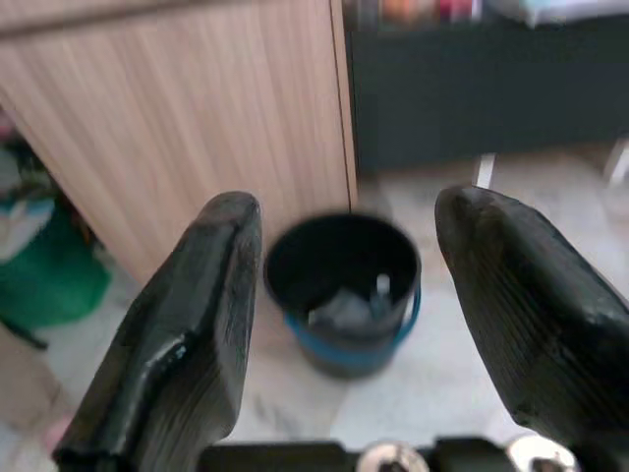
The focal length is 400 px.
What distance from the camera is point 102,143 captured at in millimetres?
731

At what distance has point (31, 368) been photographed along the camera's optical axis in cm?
78.1

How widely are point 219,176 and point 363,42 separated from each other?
15.33 inches

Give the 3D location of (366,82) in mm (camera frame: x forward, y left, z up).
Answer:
(834, -113, 307)

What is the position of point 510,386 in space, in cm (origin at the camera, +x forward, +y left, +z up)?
(7.0, -3.5, -2.8)

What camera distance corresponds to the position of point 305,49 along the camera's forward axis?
0.631 meters

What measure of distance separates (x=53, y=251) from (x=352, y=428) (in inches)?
32.50

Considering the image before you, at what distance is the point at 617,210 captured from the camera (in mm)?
1076

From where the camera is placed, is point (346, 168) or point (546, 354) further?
point (346, 168)

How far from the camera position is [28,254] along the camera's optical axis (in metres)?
0.911

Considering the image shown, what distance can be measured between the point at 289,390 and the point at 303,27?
2.337 feet

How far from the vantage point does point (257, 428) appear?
81.5 centimetres

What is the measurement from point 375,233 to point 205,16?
1.689 feet

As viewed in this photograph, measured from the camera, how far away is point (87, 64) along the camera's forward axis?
2.070ft

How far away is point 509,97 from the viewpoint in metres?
0.861

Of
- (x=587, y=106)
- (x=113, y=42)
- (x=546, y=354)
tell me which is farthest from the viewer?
(x=587, y=106)

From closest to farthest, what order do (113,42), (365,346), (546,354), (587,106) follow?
(546,354)
(113,42)
(365,346)
(587,106)

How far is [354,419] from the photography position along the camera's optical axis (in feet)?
2.637

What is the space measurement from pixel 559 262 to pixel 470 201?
1.01 inches

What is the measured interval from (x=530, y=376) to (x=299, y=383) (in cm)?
86.8

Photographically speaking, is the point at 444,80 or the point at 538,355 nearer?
the point at 538,355

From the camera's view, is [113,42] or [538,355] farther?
[113,42]

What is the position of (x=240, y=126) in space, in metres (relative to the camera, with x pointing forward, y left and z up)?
(0.720, 0.131, 0.184)
